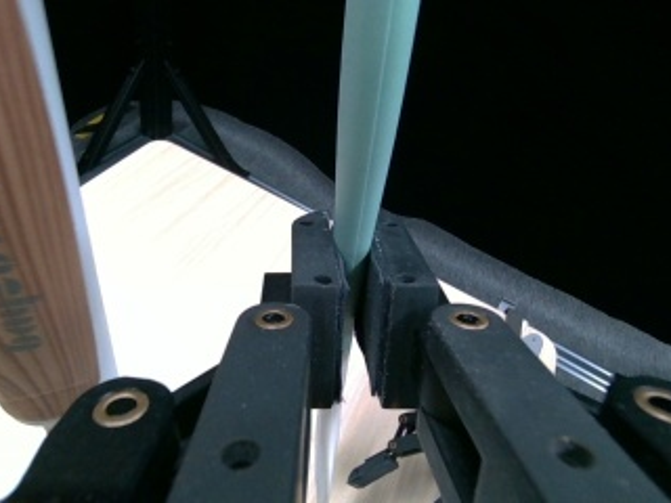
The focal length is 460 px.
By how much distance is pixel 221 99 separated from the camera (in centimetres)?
157.1

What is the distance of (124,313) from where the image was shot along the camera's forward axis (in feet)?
1.46

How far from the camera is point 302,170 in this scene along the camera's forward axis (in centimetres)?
160.8

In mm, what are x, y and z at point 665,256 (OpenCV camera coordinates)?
(864, 14, 1227)

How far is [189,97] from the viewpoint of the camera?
1418 mm

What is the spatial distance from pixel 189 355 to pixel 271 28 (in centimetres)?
116.1

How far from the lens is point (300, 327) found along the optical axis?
0.243ft

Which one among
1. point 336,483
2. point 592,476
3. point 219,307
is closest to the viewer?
point 592,476

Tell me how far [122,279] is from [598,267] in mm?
1301

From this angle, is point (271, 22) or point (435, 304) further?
point (271, 22)

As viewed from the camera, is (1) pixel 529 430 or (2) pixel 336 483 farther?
(2) pixel 336 483

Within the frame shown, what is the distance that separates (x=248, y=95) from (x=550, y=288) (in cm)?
119.0

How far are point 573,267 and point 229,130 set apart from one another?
1234 mm

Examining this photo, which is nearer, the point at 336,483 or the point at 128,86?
the point at 336,483

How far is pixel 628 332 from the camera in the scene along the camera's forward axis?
4.849 ft

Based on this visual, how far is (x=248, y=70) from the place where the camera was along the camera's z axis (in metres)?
1.45

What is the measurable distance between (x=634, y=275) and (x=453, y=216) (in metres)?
0.52

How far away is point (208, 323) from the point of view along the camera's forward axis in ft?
1.52

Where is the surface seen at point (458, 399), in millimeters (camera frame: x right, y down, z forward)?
(18, 21, 67)

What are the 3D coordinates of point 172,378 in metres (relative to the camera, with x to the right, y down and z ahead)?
(-0.152, 0.118, 0.415)

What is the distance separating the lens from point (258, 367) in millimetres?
64

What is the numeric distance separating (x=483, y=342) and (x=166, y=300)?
1.458ft

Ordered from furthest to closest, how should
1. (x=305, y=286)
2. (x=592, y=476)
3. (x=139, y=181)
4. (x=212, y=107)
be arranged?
(x=212, y=107) > (x=139, y=181) > (x=305, y=286) > (x=592, y=476)
